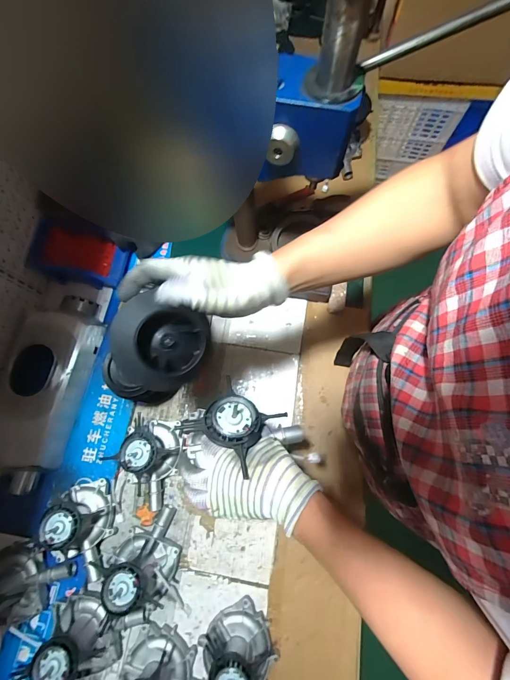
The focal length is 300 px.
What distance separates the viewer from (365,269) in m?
0.32

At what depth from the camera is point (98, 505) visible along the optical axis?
1.830ft

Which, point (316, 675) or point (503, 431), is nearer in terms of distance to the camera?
point (503, 431)

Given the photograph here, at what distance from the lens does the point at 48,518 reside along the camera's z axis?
1.577ft

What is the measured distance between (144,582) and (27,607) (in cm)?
23.8

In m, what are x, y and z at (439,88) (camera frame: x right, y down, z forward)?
(0.560, -0.762, 0.916)

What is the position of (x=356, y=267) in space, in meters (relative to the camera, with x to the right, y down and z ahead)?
(0.107, -0.076, 0.318)

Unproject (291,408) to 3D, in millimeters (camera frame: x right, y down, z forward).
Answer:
(74, 137, 608)

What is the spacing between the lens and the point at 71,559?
529 mm

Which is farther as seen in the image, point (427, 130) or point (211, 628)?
point (427, 130)

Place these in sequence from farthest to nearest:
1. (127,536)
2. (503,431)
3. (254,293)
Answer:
(127,536) > (254,293) > (503,431)

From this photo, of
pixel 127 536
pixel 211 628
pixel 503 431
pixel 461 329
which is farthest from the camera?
pixel 127 536

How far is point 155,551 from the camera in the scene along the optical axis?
53.7 cm

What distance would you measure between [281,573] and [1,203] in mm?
863

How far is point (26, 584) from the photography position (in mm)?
523

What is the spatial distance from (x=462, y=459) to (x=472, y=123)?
135.6 cm

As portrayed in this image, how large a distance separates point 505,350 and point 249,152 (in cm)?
101.2

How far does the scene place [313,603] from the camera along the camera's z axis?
52.6 centimetres

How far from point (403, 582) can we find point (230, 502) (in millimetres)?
177

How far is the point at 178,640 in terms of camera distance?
0.51 meters

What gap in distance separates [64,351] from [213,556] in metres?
0.48

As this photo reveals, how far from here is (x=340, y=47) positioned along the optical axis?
0.28 meters
